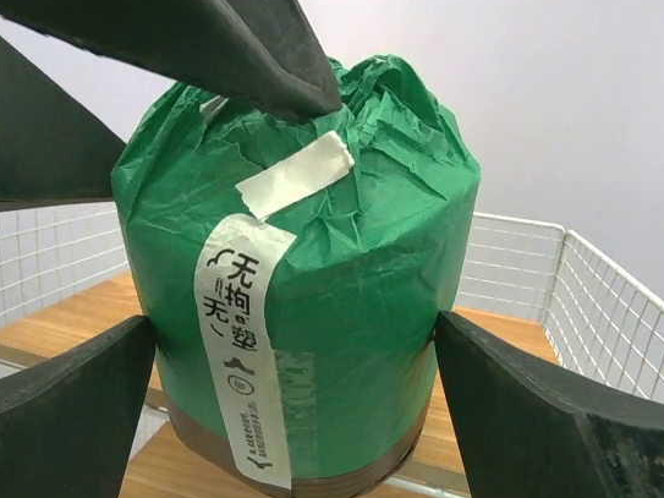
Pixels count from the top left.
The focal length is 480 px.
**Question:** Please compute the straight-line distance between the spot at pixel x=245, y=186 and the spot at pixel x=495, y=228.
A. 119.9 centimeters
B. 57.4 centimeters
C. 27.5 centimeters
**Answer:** C

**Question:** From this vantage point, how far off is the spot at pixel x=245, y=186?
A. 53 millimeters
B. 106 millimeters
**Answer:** B

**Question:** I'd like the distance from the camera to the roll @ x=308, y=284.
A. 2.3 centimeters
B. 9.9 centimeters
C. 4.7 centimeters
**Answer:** B

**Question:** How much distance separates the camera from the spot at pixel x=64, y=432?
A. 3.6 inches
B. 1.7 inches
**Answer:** A

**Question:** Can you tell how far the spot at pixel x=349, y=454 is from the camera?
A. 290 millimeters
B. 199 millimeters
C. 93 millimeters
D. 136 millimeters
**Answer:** D

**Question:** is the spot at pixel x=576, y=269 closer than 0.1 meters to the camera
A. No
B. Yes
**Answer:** A

